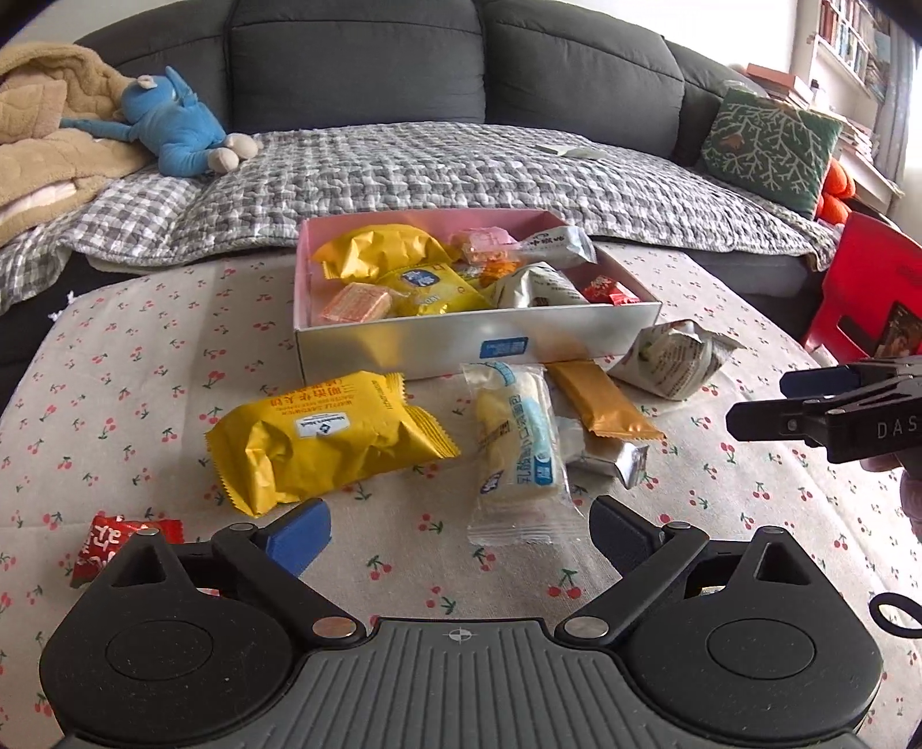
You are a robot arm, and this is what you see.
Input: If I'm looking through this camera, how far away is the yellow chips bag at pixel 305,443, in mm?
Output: 182 mm
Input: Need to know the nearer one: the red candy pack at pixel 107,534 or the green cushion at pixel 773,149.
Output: the red candy pack
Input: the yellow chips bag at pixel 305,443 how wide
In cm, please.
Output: 5.1 cm
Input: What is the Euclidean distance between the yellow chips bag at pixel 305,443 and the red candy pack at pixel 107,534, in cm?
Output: 10.5 cm
